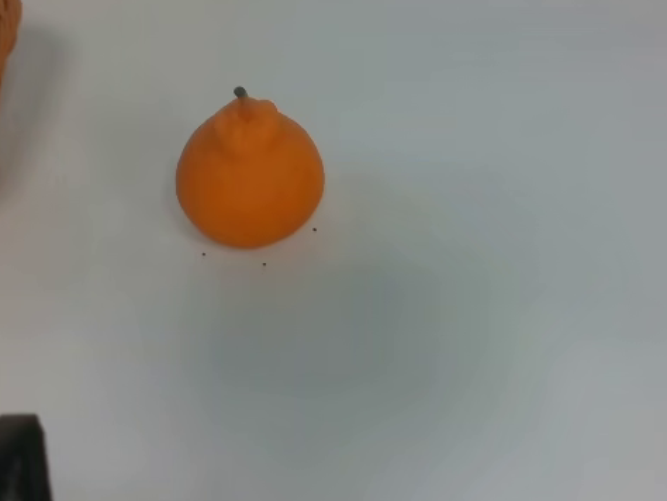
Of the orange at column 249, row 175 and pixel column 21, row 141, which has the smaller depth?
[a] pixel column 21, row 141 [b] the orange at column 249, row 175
b
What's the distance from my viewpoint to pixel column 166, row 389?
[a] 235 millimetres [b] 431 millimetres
b
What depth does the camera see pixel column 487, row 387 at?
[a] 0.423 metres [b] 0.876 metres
a
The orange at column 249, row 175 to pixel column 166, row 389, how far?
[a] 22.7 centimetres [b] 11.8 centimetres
b
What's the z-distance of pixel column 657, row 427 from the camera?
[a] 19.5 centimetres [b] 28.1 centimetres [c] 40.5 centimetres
c
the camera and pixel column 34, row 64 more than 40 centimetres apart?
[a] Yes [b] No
a
